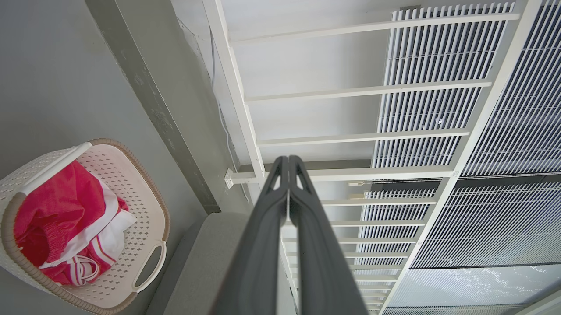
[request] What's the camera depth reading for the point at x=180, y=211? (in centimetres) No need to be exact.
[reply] 77 cm
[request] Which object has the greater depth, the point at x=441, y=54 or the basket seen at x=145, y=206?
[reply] the point at x=441, y=54
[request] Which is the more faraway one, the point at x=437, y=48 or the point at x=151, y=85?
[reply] the point at x=437, y=48
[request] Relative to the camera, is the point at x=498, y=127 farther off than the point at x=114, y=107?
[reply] yep
